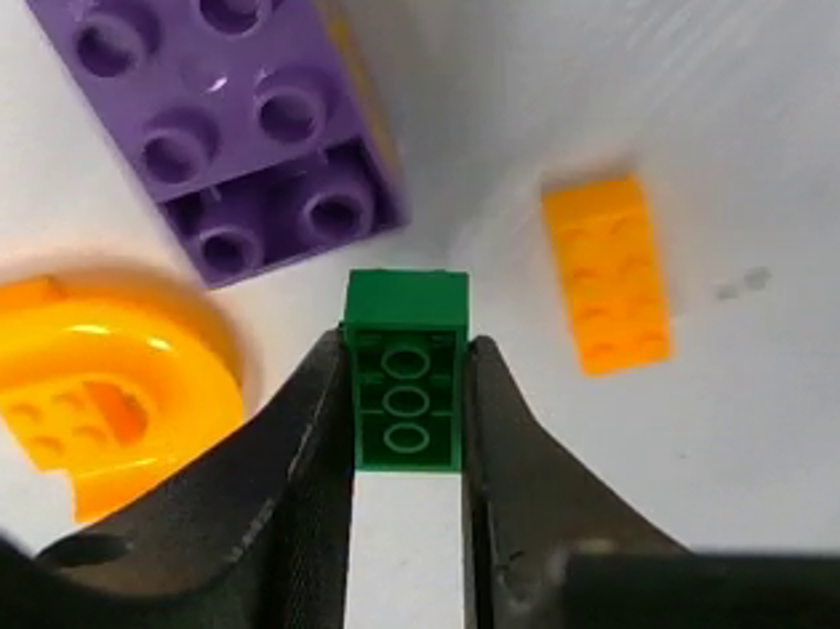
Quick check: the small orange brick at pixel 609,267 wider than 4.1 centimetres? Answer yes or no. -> no
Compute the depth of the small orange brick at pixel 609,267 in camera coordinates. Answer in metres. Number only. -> 0.164
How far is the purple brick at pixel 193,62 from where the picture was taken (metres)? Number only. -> 0.127
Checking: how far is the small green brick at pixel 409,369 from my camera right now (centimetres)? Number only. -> 13.6
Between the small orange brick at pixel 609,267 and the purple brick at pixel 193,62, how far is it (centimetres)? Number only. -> 7.2
